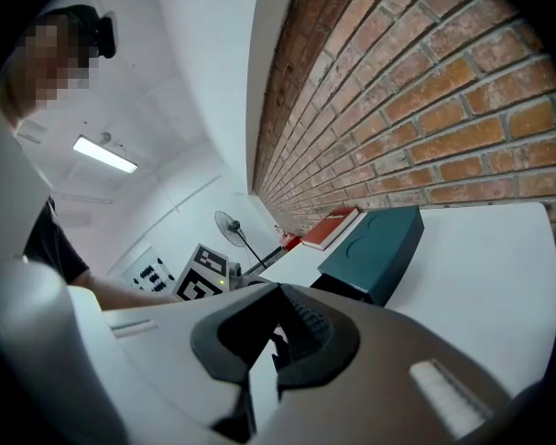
How far is the point at (213, 156) from the point at (239, 140) in meters?
=> 2.31 m
Quick one: the point at (213, 156) nearer the lens than the point at (239, 140)? Return a boolean.
=> false
Between the point at (329, 165) and the point at (261, 207), how far is it in meters?
=> 2.45 m
